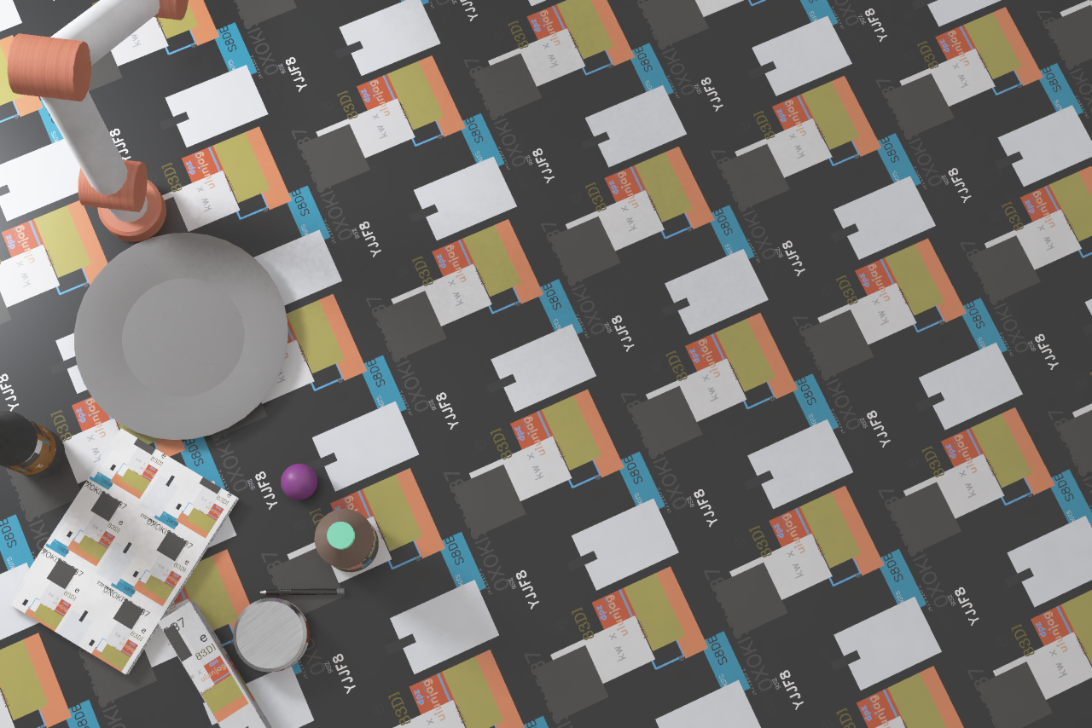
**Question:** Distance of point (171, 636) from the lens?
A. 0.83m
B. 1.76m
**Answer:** B

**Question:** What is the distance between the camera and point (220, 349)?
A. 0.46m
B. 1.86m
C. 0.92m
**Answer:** B

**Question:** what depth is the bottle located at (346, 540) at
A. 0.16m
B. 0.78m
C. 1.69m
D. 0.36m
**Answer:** C

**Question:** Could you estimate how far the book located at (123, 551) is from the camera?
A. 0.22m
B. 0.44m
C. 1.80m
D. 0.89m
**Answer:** C

